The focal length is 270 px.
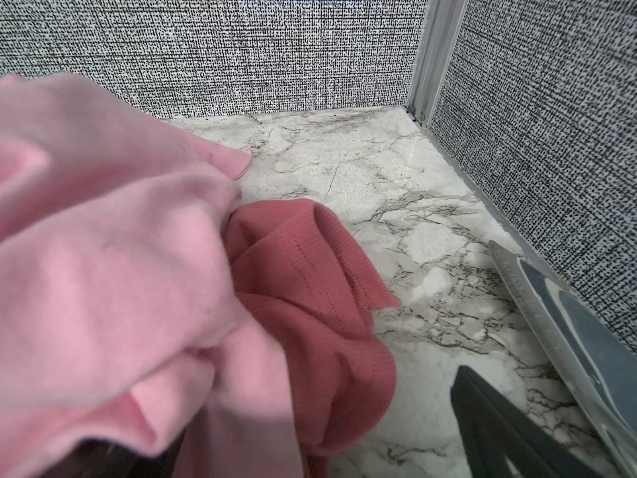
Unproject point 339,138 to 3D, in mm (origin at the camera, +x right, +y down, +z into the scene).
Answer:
(27, -124, 345)

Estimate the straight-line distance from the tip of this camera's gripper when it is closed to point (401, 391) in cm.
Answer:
8.9

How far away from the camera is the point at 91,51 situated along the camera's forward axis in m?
0.343

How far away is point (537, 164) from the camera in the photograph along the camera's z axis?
0.278 m

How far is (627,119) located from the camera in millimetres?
202

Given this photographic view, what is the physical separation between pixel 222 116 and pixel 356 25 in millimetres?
224

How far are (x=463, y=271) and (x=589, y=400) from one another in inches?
3.77

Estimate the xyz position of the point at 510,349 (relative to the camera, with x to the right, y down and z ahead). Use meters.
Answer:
(0.127, 0.068, 0.176)

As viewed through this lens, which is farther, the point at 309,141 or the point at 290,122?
the point at 290,122

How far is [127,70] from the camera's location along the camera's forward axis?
14.25 inches

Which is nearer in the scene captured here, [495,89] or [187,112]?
[495,89]

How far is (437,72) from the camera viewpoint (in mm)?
399

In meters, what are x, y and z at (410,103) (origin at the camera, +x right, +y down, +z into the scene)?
(0.155, -0.214, 0.441)

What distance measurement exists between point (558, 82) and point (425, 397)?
0.964 ft

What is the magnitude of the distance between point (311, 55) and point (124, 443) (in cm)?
43.7

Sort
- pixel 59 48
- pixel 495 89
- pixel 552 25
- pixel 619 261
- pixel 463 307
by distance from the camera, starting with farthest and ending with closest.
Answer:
pixel 59 48
pixel 495 89
pixel 552 25
pixel 619 261
pixel 463 307

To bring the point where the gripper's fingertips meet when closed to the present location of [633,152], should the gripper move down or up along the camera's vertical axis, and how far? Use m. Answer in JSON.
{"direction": "up", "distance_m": 0.111}

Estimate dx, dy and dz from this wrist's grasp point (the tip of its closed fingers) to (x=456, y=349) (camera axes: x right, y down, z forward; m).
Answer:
(0.089, 0.020, 0.080)

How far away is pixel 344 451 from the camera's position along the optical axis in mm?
143

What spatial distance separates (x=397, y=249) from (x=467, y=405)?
15.0 cm

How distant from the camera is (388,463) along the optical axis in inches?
5.53

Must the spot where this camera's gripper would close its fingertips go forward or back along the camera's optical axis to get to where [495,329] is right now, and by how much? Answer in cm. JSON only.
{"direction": "forward", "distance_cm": 8.9}

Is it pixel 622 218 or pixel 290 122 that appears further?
pixel 290 122

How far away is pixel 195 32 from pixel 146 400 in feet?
1.385

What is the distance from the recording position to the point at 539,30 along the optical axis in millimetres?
254

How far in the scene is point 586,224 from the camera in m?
0.240

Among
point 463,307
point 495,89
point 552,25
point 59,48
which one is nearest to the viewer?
point 463,307
